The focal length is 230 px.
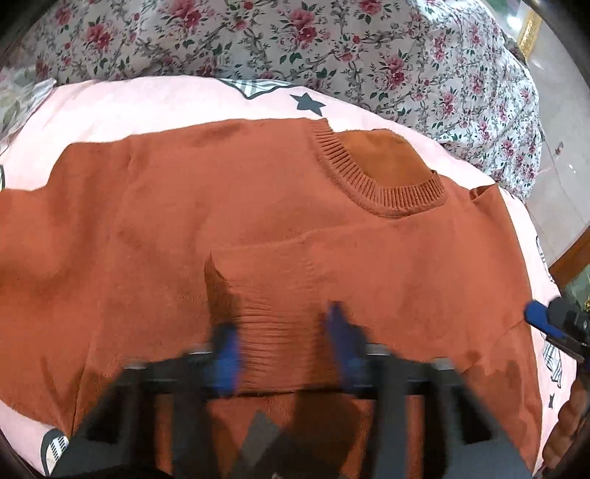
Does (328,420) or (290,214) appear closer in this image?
(328,420)

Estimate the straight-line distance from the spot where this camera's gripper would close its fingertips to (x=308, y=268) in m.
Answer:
0.03

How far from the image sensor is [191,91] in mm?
182

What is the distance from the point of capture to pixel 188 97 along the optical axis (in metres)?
0.18

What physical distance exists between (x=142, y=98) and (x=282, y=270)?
225 millimetres

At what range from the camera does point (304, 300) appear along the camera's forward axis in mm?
129

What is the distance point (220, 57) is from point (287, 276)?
27.8 cm

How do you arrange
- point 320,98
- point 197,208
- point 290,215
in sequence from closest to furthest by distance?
point 197,208 < point 290,215 < point 320,98

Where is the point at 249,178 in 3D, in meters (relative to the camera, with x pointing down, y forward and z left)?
(-0.048, 0.152, 0.028)

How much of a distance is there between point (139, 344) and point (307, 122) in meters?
0.21

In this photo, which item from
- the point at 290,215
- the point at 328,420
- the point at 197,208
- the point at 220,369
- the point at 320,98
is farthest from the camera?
the point at 320,98

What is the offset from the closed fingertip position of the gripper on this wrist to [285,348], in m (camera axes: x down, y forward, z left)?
(0.016, -0.023, 0.002)

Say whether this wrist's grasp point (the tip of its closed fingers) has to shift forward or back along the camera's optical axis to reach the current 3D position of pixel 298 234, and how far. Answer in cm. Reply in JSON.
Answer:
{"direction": "forward", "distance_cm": 2.0}

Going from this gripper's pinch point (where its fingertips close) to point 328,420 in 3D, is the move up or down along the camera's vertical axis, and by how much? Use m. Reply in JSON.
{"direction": "down", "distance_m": 0.058}

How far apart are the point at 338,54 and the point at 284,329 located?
12.47 inches

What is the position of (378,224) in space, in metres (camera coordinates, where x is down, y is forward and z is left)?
(-0.019, 0.176, -0.072)

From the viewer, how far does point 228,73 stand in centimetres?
22.3

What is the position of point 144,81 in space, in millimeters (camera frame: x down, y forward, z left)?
(-194, 171, 171)

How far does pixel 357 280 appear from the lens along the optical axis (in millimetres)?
146

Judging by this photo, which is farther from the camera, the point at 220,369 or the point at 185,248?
the point at 185,248

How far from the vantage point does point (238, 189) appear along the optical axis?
14.7cm

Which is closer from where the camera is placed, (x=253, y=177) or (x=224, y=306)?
(x=224, y=306)

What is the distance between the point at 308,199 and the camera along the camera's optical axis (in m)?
0.16

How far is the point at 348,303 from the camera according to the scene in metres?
0.14

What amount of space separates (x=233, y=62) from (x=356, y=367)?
0.32 meters

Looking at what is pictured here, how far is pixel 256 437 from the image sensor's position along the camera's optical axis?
0.08m

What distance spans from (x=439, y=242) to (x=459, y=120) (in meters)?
0.33
